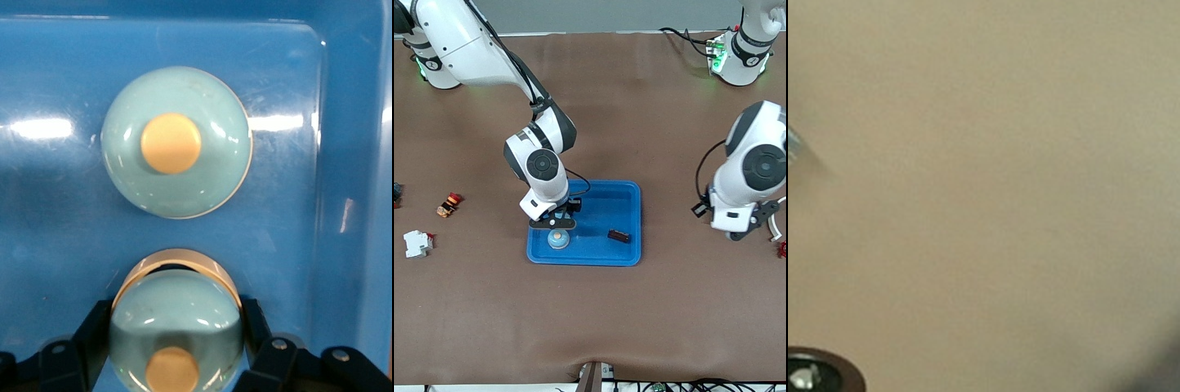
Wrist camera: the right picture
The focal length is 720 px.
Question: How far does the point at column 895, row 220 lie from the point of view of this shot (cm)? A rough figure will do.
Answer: 35 centimetres

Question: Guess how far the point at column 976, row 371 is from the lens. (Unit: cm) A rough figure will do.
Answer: 37 centimetres

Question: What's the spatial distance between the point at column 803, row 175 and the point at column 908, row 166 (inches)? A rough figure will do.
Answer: 2 inches

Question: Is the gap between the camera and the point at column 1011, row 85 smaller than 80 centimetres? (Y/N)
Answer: Y

